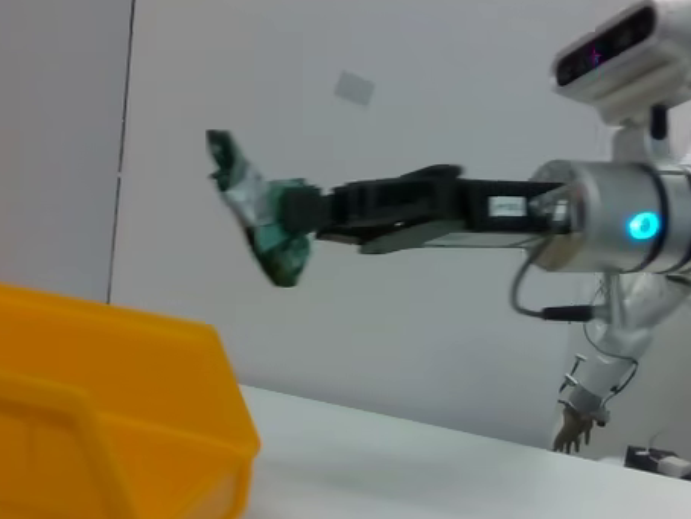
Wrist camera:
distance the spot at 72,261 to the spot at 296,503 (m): 0.303
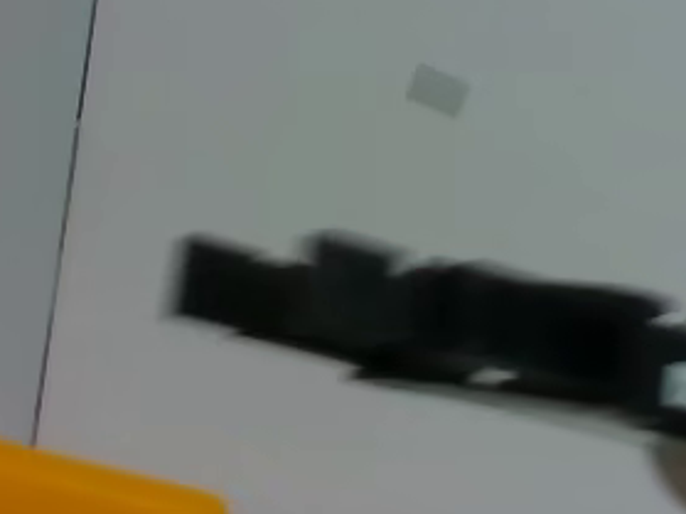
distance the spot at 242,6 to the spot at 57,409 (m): 0.253
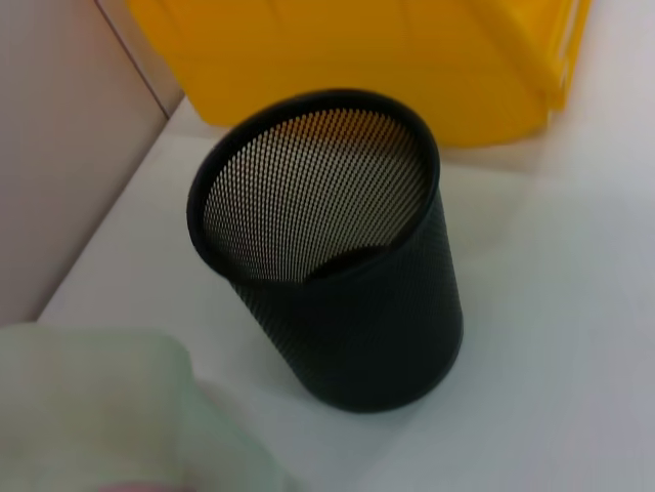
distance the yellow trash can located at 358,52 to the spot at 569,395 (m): 0.170
